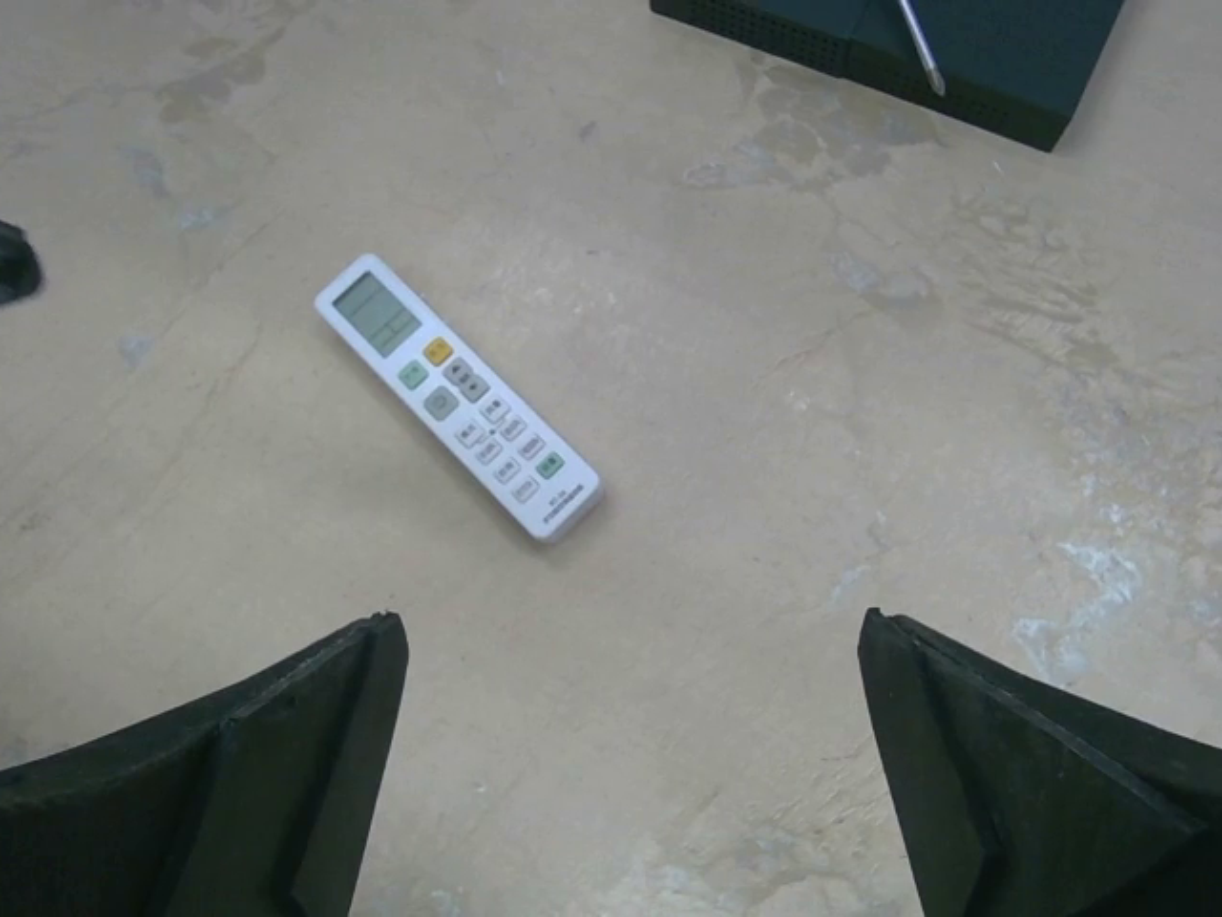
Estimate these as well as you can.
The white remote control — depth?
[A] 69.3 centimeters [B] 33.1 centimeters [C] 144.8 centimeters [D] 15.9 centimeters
[B]
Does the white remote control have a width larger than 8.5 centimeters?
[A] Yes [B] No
[B]
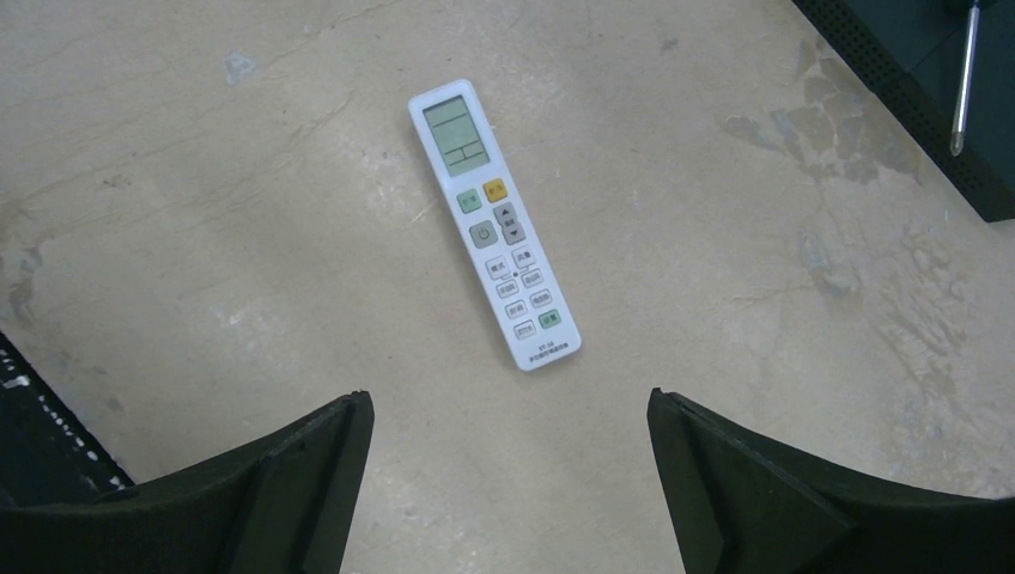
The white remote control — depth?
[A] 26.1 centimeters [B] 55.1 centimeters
[A]
